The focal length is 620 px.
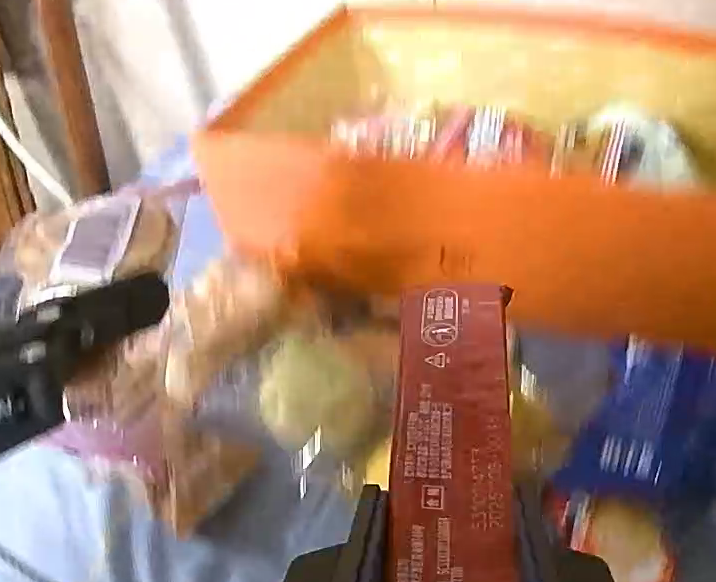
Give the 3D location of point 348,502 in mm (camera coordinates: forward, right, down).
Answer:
(299, -6, 105)

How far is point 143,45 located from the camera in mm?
686

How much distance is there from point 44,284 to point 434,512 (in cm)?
14.7

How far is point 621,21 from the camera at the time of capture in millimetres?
394

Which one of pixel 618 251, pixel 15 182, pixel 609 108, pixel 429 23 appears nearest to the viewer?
pixel 618 251

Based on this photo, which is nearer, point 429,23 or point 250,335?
point 250,335

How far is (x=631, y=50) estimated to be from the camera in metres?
0.403

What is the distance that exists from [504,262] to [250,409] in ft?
0.507

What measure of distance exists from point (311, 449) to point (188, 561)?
9.1 centimetres

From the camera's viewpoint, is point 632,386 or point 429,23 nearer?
point 632,386

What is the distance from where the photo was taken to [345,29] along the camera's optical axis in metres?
0.479

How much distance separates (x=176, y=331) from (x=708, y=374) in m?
0.284

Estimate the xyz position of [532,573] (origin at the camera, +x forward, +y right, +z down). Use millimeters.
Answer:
(88, 27, 45)

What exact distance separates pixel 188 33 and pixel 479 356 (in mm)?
629

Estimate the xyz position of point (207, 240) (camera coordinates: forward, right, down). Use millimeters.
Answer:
(472, -117, -40)

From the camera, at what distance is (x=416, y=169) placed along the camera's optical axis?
0.961 ft

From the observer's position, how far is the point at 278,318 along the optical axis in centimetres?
33.9

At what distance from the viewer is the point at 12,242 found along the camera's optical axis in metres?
0.200

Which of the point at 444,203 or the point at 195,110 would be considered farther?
the point at 195,110

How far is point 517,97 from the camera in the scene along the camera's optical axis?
0.474 metres

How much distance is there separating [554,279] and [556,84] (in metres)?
0.219

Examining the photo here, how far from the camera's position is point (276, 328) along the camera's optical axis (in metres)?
0.337

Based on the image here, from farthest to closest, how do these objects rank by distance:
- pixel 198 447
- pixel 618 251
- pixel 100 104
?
pixel 100 104 → pixel 198 447 → pixel 618 251
